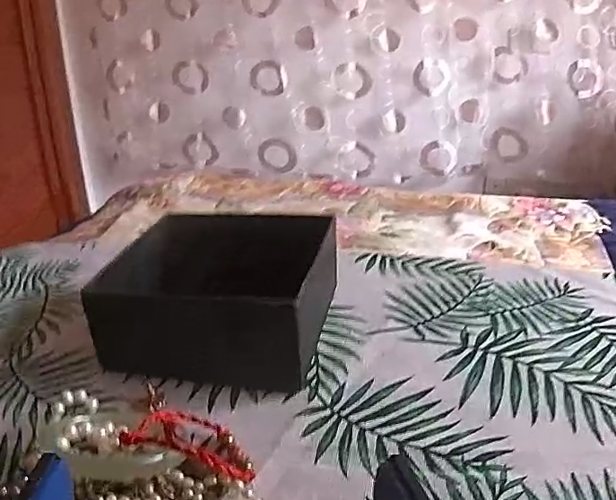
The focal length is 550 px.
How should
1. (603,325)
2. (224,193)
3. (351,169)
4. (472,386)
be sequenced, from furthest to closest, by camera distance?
(351,169) → (224,193) → (603,325) → (472,386)

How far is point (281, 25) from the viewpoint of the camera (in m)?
2.06

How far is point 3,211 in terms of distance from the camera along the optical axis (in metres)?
1.20

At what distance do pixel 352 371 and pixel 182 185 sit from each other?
1.31 meters

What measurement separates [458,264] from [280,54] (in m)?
1.85

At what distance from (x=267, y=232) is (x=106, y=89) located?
216.6cm

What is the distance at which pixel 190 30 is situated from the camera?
2.11 metres

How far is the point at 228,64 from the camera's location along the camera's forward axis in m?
2.15

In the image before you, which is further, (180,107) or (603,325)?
(180,107)

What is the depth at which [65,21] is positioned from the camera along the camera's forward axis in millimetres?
2145

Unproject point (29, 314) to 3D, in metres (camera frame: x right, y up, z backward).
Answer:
(-0.217, -0.047, -0.390)

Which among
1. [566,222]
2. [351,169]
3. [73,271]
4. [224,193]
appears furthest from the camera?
[351,169]

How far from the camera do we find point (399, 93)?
2.09 metres

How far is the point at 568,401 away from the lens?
0.902 ft

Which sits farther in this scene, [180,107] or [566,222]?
[180,107]

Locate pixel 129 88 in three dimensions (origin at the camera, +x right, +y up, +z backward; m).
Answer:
(-0.746, 0.721, -2.242)

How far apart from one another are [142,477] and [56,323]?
210 mm

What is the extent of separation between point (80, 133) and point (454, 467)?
8.086 ft

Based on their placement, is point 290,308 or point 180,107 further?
point 180,107

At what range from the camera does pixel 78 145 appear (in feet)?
7.76

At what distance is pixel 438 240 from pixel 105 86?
5.582 feet

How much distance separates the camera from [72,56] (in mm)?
2206

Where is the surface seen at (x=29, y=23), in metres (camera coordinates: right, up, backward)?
(-0.694, 0.620, -1.227)
